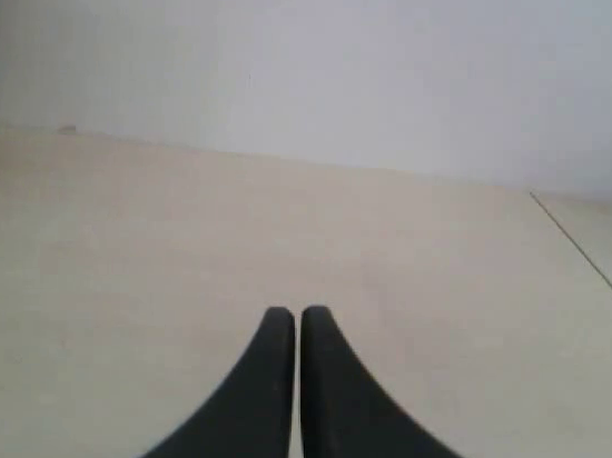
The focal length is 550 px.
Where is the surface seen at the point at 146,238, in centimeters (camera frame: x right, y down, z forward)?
(-14.6, 0.8, 50.3)

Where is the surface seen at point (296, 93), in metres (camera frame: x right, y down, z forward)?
(-0.011, -0.159, 0.636)

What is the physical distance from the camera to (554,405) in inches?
15.71

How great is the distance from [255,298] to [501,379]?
19.6 centimetres

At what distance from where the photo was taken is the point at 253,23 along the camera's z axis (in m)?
0.589

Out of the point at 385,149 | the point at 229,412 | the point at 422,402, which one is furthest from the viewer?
the point at 385,149

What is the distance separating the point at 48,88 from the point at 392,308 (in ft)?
1.509

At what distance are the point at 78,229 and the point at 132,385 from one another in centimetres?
19.6

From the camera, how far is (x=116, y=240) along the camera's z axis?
0.495m

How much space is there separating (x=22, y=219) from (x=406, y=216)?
387 mm

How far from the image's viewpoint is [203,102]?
63.8cm

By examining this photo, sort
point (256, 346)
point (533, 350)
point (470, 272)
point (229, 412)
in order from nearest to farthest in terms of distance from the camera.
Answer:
point (229, 412)
point (256, 346)
point (533, 350)
point (470, 272)

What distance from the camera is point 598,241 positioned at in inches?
24.93

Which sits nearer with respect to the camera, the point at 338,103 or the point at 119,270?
the point at 119,270

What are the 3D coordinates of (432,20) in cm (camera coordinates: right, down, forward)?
(13.9, -23.0, 59.6)

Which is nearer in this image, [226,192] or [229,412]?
[229,412]

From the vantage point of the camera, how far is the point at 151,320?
16.25 inches

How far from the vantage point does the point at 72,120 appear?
648 mm

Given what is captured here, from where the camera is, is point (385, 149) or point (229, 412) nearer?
point (229, 412)

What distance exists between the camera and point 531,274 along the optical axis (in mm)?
548

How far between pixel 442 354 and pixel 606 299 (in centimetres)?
20.8

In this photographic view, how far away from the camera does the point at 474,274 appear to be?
1.747 ft

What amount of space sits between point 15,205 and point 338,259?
1.017 ft
